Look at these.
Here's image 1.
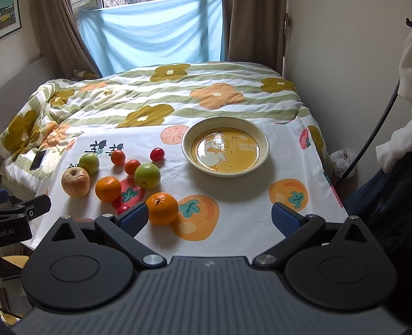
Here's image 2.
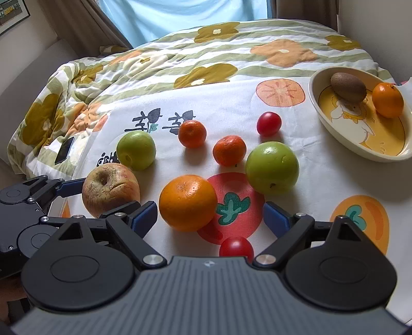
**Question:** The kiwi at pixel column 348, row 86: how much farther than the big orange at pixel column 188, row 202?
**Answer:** 0.050 m

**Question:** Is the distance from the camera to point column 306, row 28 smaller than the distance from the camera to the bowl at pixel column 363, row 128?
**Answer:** no

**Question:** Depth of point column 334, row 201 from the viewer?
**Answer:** 0.172 m

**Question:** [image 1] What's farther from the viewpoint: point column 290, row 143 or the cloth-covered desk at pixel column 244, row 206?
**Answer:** point column 290, row 143

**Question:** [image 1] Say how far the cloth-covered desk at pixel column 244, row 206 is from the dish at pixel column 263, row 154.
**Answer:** 0.128 m

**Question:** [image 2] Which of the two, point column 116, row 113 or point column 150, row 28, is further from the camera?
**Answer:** point column 150, row 28

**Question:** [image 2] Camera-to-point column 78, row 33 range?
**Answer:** 1.095 m

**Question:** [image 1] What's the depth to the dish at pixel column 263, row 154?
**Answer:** 0.416 m

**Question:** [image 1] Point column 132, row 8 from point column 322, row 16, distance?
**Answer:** 1.447 m

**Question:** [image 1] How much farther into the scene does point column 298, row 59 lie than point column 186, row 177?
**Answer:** 0.747 m

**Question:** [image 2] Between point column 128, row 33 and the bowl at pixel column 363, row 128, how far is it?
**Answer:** 1.738 m

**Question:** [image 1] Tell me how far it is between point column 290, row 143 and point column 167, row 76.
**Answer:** 1.028 m

